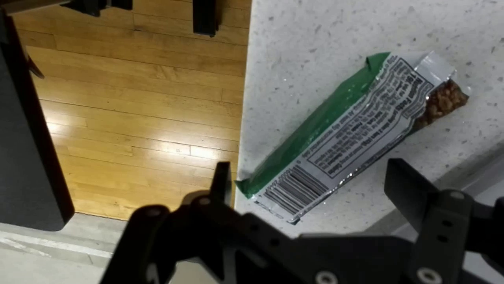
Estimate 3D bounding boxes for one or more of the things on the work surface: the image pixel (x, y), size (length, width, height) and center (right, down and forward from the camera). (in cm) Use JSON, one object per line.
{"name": "green granola bar wrapper", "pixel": [394, 96], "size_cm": [12.8, 4.6, 2.5], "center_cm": [4.7, 0.0, 16.2]}

